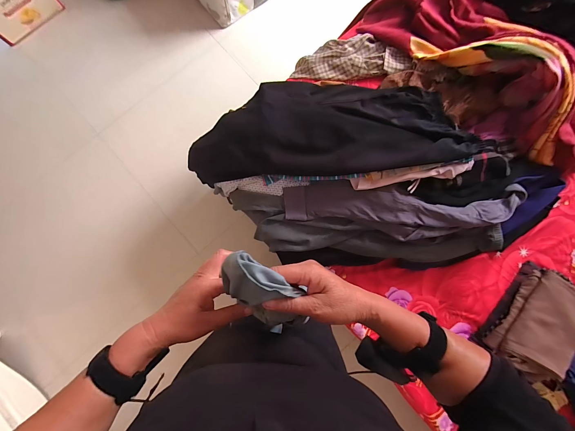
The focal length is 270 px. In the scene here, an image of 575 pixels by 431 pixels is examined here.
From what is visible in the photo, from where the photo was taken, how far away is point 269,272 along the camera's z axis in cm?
27.9

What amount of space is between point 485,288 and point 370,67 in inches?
31.62

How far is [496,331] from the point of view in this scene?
2.569 feet

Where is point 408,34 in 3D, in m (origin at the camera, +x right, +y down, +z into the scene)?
(0.397, -0.595, 0.881)

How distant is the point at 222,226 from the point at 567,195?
1316 mm

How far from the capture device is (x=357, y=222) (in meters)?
0.770

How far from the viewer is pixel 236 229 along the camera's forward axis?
1.307 m

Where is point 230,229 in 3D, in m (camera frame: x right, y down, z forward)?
(-0.278, 0.071, 1.305)

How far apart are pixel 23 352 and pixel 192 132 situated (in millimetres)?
1420

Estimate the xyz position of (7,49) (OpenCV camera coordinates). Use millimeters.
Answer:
(-1444, -855, 1379)

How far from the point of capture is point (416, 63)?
0.892 m

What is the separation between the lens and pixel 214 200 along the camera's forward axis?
131.9cm

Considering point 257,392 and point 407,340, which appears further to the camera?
point 407,340

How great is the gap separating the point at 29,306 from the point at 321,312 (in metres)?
1.841

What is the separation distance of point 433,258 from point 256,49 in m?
1.355

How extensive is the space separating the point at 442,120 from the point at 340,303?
2.339ft

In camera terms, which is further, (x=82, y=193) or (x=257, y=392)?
(x=82, y=193)

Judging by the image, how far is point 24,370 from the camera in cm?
132.7

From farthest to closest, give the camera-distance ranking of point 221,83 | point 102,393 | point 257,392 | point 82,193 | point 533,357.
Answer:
point 82,193 → point 221,83 → point 533,357 → point 102,393 → point 257,392

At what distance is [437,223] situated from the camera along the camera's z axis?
71.7 cm

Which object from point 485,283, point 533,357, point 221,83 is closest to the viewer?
point 533,357

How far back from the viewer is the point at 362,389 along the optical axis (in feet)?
0.981

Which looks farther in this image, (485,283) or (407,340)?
(485,283)
